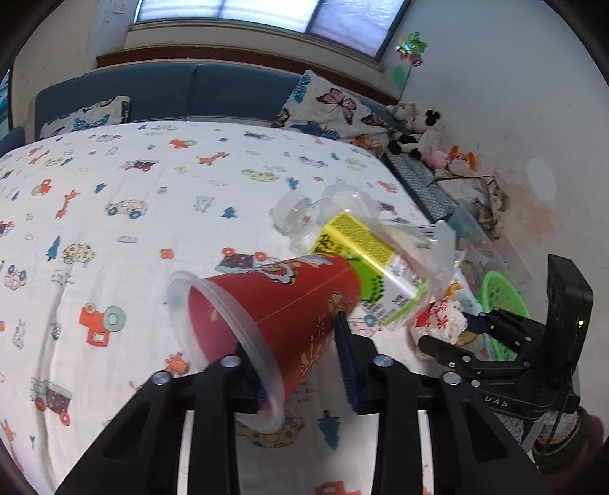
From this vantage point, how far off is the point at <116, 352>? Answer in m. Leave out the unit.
0.117

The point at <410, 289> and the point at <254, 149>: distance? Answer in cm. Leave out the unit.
30.9

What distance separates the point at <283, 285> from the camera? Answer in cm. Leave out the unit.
10.9

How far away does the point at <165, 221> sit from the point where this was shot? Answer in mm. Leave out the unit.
201

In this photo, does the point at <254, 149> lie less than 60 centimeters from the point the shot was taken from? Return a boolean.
true

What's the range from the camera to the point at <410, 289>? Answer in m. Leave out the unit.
0.175

